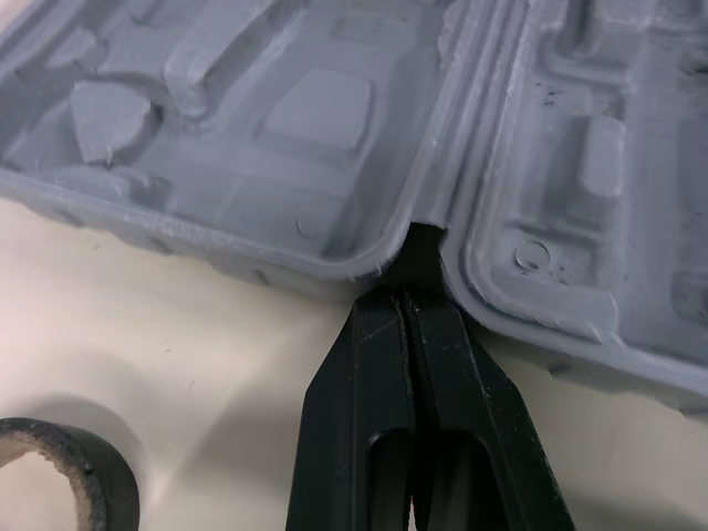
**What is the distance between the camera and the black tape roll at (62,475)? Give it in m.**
0.088 m

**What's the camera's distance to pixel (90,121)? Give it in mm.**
113 mm

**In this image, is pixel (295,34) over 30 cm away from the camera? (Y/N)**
N

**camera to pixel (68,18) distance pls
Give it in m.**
0.126 m

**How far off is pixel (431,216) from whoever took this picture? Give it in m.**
0.084 m

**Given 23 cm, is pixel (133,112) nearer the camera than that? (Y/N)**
Y

